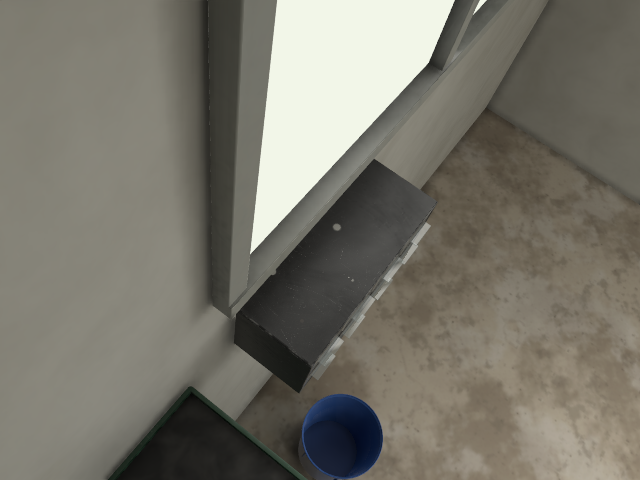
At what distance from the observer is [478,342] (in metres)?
2.259

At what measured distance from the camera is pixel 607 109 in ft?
8.076

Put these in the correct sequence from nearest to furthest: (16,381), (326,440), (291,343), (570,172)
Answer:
(16,381) < (291,343) < (326,440) < (570,172)

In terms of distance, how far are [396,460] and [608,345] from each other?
972mm

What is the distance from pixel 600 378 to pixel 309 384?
1.099 m

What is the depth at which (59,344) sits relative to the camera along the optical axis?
541 millimetres

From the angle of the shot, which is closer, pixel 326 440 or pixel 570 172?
pixel 326 440

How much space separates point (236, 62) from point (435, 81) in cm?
73.5

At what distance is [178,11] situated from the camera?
39.2 cm

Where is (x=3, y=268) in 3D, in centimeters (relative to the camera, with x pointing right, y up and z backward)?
(-21.0, -1.9, -40.1)

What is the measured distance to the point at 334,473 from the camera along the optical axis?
1.960m

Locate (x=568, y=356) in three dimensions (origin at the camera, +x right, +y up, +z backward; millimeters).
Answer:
(938, -440, -2287)

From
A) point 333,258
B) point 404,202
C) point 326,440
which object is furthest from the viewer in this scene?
point 326,440

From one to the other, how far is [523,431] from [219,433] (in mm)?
1433

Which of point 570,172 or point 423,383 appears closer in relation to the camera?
point 423,383

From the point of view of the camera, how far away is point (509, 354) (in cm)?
225.4

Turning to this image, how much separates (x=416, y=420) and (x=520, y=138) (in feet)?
4.626

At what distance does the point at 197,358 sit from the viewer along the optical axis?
1017mm

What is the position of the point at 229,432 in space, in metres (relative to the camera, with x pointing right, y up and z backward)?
(-0.158, -0.335, -1.054)

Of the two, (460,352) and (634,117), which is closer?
(460,352)

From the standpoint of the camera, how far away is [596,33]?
7.453 ft

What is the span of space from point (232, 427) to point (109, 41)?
32.82 inches

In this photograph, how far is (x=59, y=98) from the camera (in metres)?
0.347
